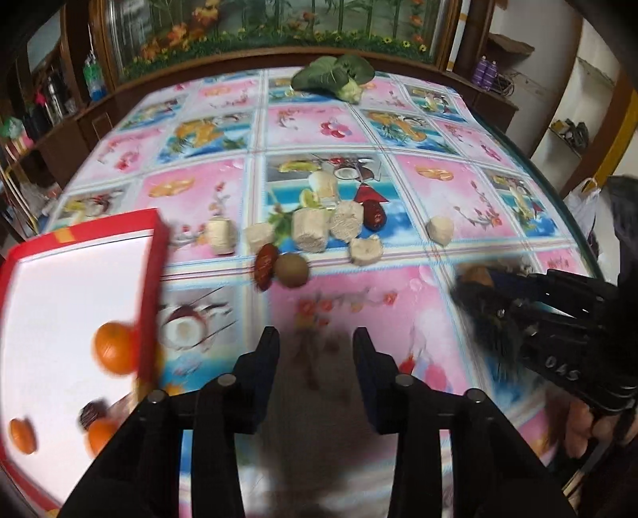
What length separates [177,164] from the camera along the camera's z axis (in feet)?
0.754

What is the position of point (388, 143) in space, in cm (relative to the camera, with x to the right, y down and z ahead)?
(9.0, -15.8, 27.0)

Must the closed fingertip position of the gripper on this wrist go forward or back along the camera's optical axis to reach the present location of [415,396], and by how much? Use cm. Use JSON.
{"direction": "back", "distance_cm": 6.2}

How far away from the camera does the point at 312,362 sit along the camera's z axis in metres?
0.136

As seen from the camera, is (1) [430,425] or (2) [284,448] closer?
(1) [430,425]

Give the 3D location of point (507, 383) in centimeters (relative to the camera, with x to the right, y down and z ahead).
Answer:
(14.2, 8.5, 12.7)

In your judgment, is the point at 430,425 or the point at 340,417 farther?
the point at 340,417

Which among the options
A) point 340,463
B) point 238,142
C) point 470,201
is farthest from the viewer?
point 238,142

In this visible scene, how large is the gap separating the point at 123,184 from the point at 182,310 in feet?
0.662

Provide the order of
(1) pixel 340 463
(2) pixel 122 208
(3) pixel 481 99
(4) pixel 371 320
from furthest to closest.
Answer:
(3) pixel 481 99 → (2) pixel 122 208 → (4) pixel 371 320 → (1) pixel 340 463

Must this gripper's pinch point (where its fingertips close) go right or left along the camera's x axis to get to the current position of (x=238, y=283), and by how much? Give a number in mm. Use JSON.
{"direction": "left", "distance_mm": 53}

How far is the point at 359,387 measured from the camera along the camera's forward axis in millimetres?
129

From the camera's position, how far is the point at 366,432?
11.5cm

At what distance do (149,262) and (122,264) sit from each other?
0.050 metres

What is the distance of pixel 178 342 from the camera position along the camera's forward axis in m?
0.135

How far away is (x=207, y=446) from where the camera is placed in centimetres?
4.8

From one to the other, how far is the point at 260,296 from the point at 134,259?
0.366 ft

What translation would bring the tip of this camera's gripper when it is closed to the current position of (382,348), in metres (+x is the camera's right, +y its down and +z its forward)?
(0.041, 0.014, 0.012)

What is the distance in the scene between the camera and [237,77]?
1.236ft

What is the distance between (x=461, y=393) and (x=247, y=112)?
1.359ft

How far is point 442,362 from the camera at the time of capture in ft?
0.455

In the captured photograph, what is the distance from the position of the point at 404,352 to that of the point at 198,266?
0.153 metres

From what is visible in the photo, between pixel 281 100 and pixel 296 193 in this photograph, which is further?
pixel 281 100

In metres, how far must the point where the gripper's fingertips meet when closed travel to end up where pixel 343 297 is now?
0.038

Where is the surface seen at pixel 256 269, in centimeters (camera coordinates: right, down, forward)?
(-3.8, 0.0, 15.4)

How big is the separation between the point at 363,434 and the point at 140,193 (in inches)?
11.46

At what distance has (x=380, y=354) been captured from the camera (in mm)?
95
